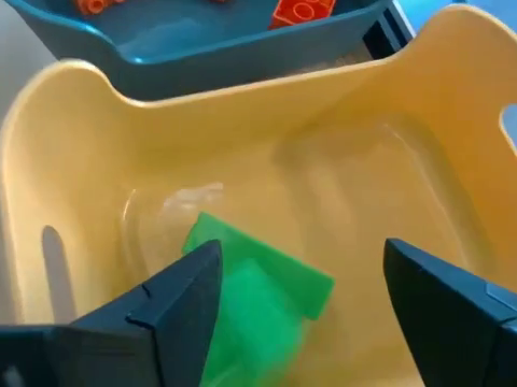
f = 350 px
| Fingers up or down in cam image for the green block at pixel x=257, y=290 | down |
| delta to the yellow bin at pixel x=439, y=161 (gripper frame) (inches) | right 3, up 0, forward 4 |
| the green block at pixel x=257, y=290 forward separation from fingertips along the tool axis (inches) | 1 |
| L/R of the green block at pixel x=257, y=290 w.r.t. gripper | left |
